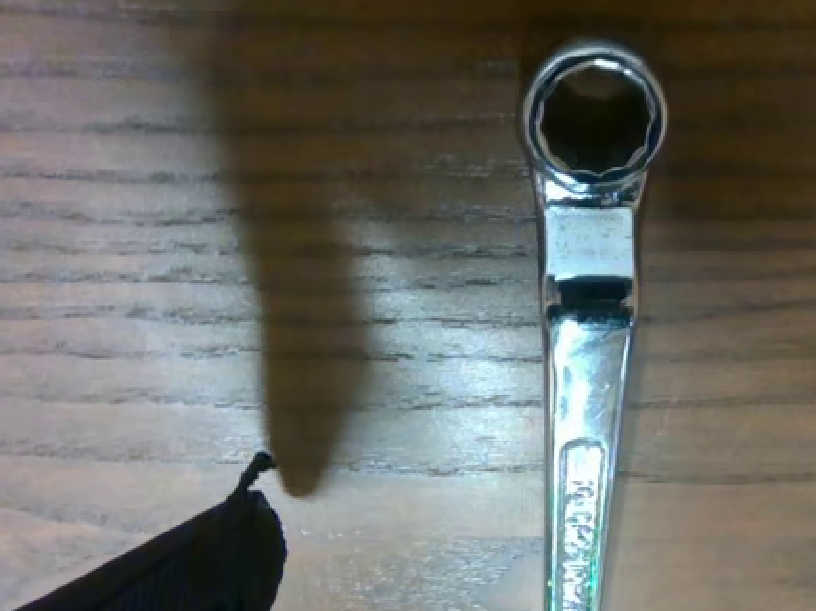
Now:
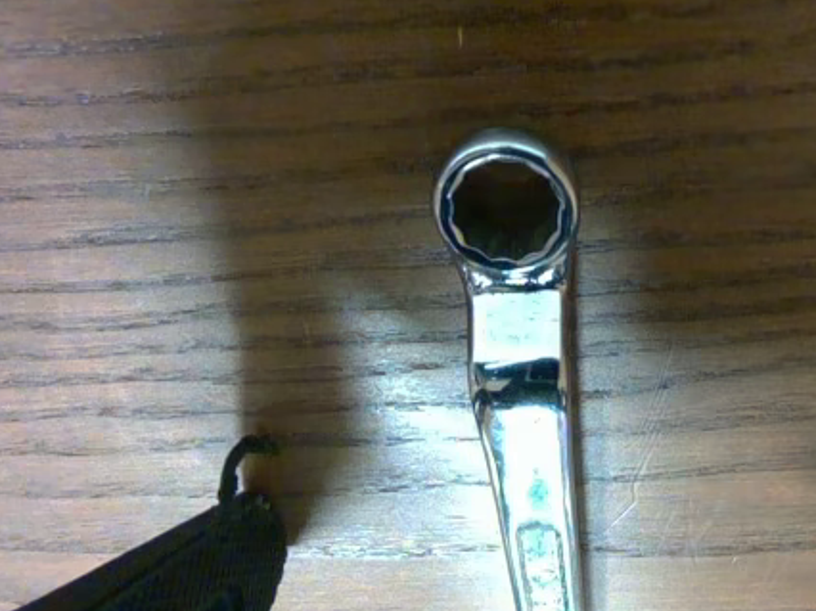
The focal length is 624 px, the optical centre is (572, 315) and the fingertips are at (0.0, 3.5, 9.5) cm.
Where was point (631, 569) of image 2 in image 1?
[648, 494]
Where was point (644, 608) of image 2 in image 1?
[656, 532]
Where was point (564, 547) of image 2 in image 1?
[604, 470]
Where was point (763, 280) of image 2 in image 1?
out of view
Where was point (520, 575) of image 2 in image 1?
[557, 495]
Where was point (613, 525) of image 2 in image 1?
[638, 451]
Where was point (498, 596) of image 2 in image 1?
[518, 517]
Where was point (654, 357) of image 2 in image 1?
[700, 285]
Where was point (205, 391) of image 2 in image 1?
[245, 296]
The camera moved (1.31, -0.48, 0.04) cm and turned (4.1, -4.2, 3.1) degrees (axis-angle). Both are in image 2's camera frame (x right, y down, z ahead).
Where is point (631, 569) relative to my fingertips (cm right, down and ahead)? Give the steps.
In image 1: (648, 494)
Lens distortion: small
With the camera's turn undone = (648, 494) rotated by (-4.1, 4.2, -3.1) degrees = (708, 540)
Parallax in x = 708 − 631 = 77 px
Pixels from centre = 708 − 572 = 136 px
Depth = (focal length × move right − pixels from centre × move ahead) / parallax = (624 × 1.31 − 136 × 0.04) / 77 = (817.44 − 5.44) / 77 = 812 / 77 = 10.5 cm
Right of the camera = (x − centre x) × depth / focal length = (631 − 572) × 10.5 / 624 = 1.0 cm
Down from the camera = (y − centre y) × depth / focal length = (569 − 315) × 10.5 / 624 = 4.3 cm
Offset = (right, down, depth) − fingertips = (1.0, 4.3, 10.5) − (0.0, 3.5, 9.5) = (1.0, 0.8, 1.0) cm
Would closing now pinch that exact spot? maybe
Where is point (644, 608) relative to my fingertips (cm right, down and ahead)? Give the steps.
In image 1: (656, 532)
Lens distortion: small
With the camera's turn undone = (656, 532) rotated by (-4.1, 4.2, -3.1) degrees = (720, 580)
Parallax in x = 720 − 644 = 76 px
Pixels from centre = 720 − 572 = 148 px
Depth = (focal length × move right − pixels from centre × move ahead) / parallax = (624 × 1.31 − 148 × 0.04) / 76 = (817.44 − 5.92) / 76 = 811.52 / 76 = 10.7 cm
Right of the camera = (x − centre x) × depth / focal length = (644 − 572) × 10.7 / 624 = 1.2 cm
Down from the camera = (y − centre y) × depth / focal length = (608 − 315) × 10.7 / 624 = 5.0 cm
Offset = (right, down, depth) − fingertips = (1.2, 5.0, 10.7) − (0.0, 3.5, 9.5) = (1.2, 1.5, 1.2) cm
Would closing now pinch that exact spot? no
